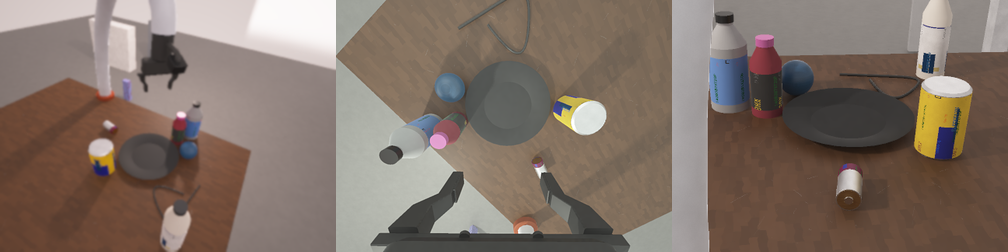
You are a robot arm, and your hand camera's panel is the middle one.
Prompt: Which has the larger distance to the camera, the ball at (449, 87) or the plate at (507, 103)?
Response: plate

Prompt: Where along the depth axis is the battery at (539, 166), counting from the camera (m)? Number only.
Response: 0.409

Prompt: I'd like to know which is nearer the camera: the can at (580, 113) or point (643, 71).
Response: can at (580, 113)

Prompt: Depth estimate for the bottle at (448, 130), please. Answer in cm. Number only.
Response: 28.2

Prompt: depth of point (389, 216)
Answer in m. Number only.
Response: 1.513

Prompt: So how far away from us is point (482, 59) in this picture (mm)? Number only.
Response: 343

